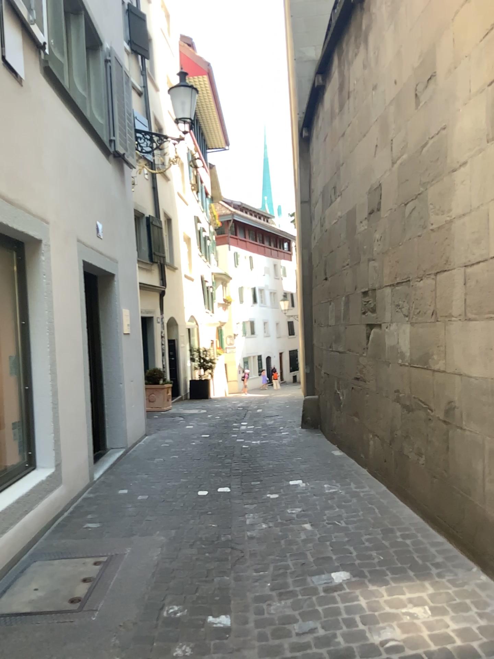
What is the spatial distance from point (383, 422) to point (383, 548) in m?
1.39

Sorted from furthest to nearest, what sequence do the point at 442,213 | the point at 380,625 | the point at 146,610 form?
1. the point at 442,213
2. the point at 146,610
3. the point at 380,625

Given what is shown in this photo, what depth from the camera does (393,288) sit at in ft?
13.7

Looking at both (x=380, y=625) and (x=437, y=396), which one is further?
(x=437, y=396)

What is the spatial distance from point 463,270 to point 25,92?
3187 mm

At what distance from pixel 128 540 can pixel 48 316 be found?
1.73 metres

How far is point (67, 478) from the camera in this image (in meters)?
4.24

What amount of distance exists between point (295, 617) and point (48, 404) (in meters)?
2.42

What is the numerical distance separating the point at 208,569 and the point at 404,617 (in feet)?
3.78

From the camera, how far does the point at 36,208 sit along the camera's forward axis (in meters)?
3.87

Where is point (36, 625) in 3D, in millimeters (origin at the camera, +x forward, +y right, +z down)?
(2561, -991, 1392)

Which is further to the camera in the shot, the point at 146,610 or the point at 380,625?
the point at 146,610

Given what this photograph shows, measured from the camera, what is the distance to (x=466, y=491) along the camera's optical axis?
9.66ft

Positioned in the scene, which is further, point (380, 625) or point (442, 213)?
point (442, 213)

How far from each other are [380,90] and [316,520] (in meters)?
3.38

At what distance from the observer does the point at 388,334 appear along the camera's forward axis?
4332mm

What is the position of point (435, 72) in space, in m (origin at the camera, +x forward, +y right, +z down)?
(3.32, 1.13, -1.55)

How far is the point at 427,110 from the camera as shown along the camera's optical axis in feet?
11.3

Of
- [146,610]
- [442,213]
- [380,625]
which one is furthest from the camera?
[442,213]

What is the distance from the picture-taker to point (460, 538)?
3041 mm

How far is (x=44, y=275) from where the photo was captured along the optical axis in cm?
409

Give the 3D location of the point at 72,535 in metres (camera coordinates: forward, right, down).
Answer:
(3.67, -1.18, 1.39)

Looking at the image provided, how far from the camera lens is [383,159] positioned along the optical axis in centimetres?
437
